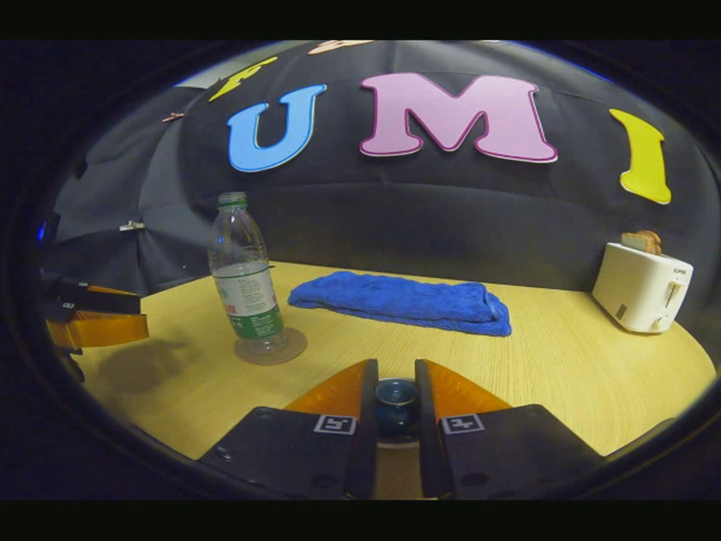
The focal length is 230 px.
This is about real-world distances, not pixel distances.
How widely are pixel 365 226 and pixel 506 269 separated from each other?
1.061ft

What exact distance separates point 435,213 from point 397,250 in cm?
13.0

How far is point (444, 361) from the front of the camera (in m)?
0.213

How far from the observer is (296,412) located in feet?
0.227

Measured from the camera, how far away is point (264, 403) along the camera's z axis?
15.6 cm

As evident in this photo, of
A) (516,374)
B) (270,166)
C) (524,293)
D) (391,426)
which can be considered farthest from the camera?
(270,166)

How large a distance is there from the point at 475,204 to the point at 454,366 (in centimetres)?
32.8

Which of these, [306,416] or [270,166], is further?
[270,166]

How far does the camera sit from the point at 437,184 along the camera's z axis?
1.251ft

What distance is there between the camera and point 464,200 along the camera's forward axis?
374mm

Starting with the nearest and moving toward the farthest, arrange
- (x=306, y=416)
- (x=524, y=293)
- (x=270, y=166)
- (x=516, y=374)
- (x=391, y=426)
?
(x=306, y=416) → (x=391, y=426) → (x=516, y=374) → (x=524, y=293) → (x=270, y=166)

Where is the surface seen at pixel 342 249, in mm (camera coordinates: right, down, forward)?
(-44, -58, 560)

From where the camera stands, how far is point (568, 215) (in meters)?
0.278

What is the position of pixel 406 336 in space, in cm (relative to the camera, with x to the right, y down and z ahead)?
(5.6, 9.4, 26.9)

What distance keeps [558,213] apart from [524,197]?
0.083 metres

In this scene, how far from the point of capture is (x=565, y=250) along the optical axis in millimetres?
314

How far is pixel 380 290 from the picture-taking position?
0.372m

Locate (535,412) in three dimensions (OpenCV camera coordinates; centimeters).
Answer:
(6.5, 6.1, 4.8)

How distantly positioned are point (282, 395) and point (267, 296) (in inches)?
4.65

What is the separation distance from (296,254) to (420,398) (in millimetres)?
608

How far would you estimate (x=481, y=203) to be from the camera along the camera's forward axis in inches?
14.23

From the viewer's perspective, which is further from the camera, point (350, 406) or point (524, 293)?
point (524, 293)
